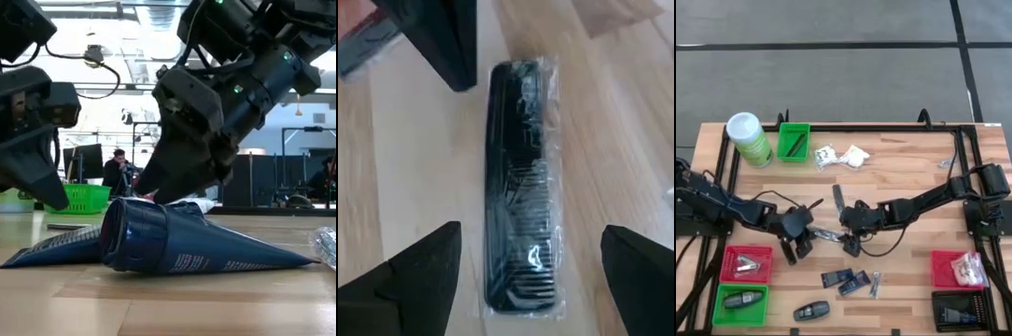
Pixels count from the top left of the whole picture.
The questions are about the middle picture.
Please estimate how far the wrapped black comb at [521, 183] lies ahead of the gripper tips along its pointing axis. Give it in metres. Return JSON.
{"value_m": 0.044}
